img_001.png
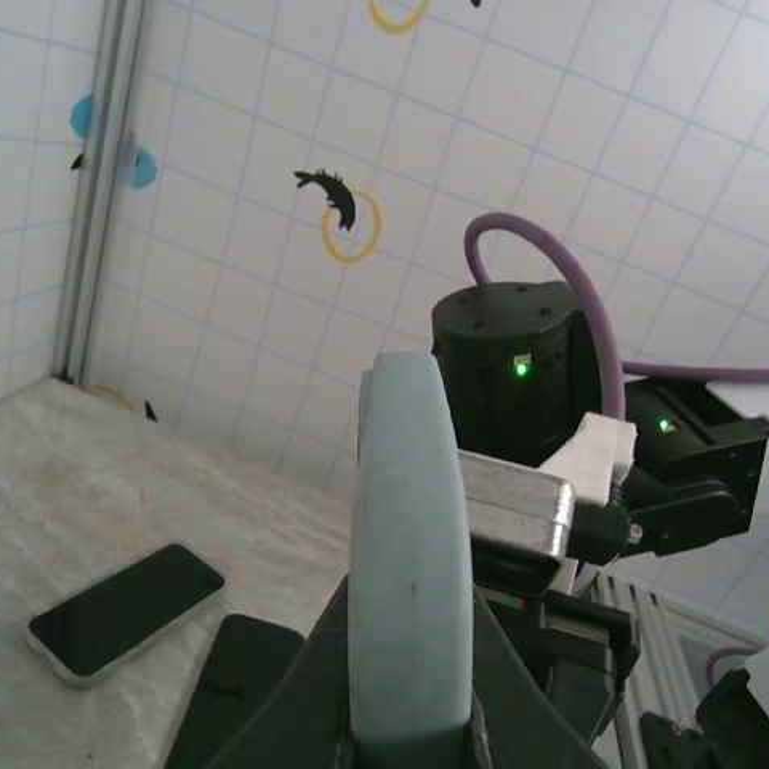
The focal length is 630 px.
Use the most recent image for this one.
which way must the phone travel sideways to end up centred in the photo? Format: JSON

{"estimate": "right"}

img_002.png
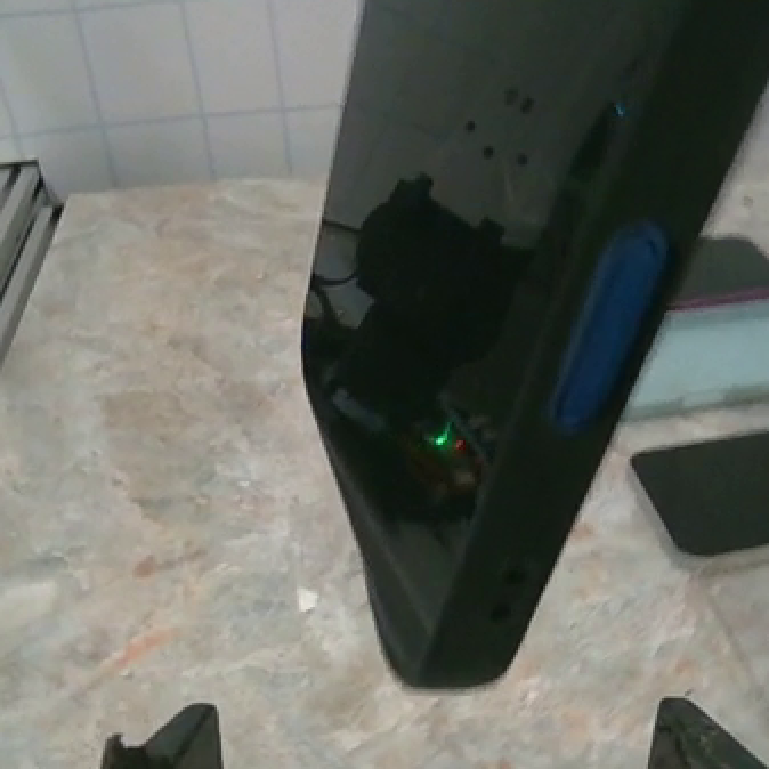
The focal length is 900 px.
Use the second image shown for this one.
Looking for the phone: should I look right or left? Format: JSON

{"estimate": "right"}

